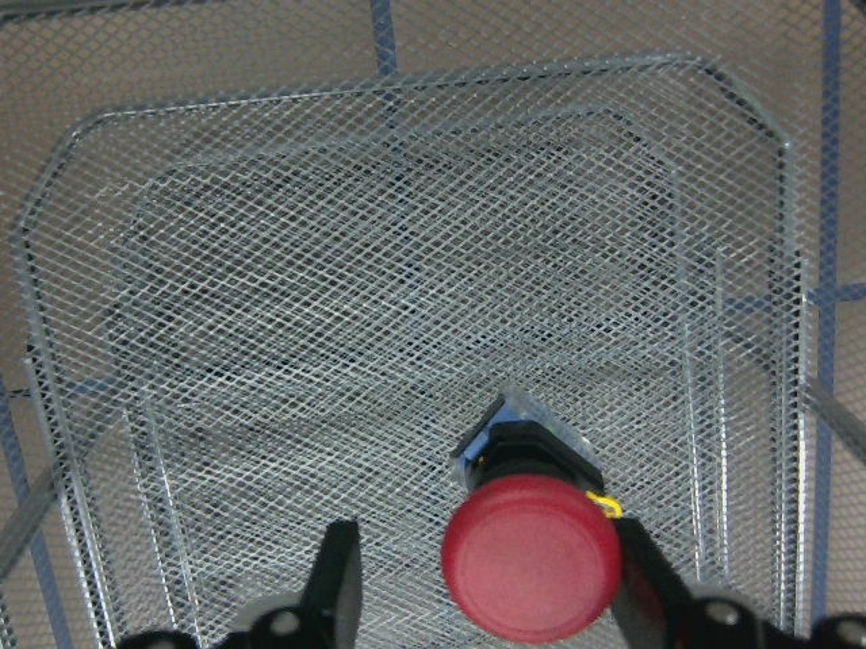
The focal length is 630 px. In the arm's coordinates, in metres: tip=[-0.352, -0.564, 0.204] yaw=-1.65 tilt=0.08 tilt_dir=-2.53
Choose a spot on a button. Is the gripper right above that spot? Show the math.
Button: pixel (533, 567)
Going straight down, the gripper lands at: (483, 555)
Error right in the picture: about 0.008 m
Error up in the picture: about 0.010 m
Picture right, in the arm's axes = (cos(yaw), sin(yaw)) = (cos(-1.65), sin(-1.65)) = (-0.079, -0.997)
Picture up, in the arm's axes = (-sin(yaw), cos(yaw)) = (0.997, -0.079)
Move = error right * picture right + error up * picture up = 0.008 * (-0.079, -0.997) + 0.010 * (0.997, -0.079) = (0.009, -0.009) m
Goal = tip + move = (-0.352, -0.564) + (0.009, -0.009) = (-0.343, -0.573) m
Length of the move = sqrt(0.009^2 + (-0.009)^2) = 0.013 m
Lined up (within 0.02 m)? 0.013 < 0.02, so yes
